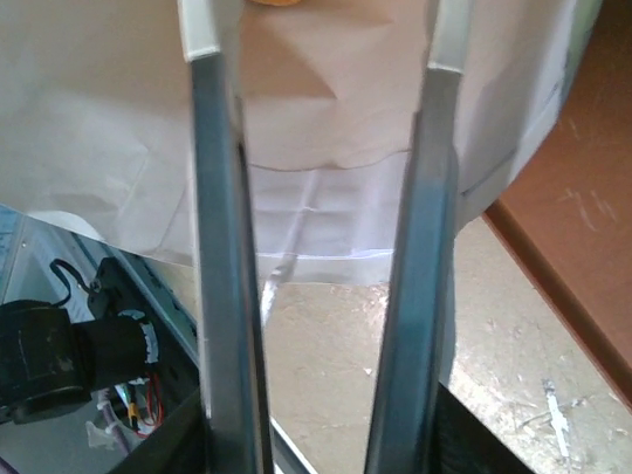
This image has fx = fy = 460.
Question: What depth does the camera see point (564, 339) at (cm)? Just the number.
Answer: 22.7

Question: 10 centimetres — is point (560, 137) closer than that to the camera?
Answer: no

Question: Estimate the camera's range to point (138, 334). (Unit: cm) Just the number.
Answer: 41.1

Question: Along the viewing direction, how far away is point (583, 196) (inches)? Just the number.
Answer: 8.6

